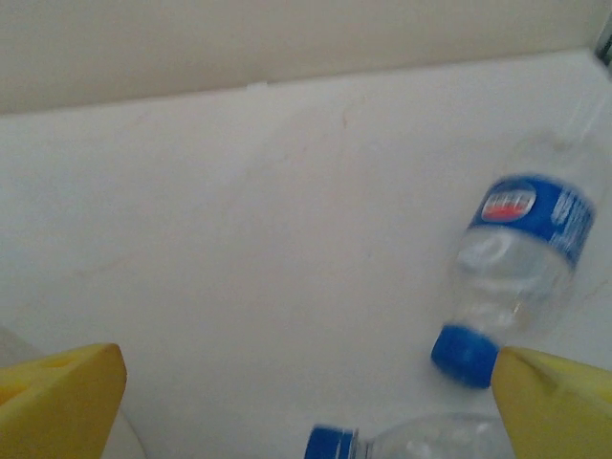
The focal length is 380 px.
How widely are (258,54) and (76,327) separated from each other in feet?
1.058

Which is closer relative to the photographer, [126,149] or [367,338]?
[367,338]

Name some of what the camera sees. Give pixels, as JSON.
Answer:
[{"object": "clear bottle", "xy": [521, 259]}]

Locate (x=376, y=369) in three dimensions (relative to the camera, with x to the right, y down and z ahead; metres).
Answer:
(0.040, 0.078, 0.210)

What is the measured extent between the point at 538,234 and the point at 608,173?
0.494 feet

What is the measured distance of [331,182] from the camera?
30.3cm

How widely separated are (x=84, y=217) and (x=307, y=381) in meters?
0.235

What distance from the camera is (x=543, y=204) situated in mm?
194

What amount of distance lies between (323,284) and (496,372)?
0.158m

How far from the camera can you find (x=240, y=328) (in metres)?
0.235

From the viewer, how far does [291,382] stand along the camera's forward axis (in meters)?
0.211

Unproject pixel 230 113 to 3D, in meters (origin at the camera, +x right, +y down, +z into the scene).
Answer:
(-0.075, -0.118, 0.382)

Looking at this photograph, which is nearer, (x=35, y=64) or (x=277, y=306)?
(x=277, y=306)

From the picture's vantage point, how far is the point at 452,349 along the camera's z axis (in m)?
0.178

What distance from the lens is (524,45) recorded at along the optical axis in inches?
15.69

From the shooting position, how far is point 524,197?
200 millimetres

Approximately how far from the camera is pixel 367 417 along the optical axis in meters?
0.195
